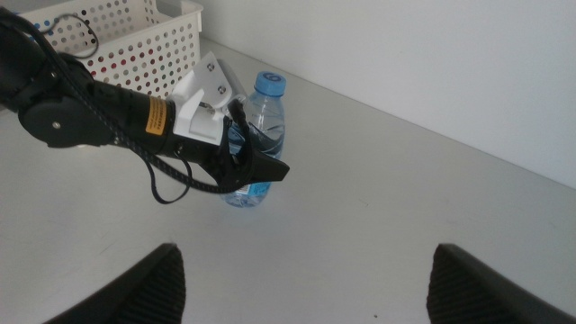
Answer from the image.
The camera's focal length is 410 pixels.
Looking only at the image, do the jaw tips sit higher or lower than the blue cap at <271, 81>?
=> Lower
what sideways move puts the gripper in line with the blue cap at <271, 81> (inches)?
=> Left: 1.0 in
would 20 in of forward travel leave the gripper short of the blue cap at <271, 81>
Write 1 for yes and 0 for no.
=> 0
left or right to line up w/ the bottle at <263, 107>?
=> Left
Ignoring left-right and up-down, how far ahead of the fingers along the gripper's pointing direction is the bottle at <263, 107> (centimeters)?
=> About 32.6 cm
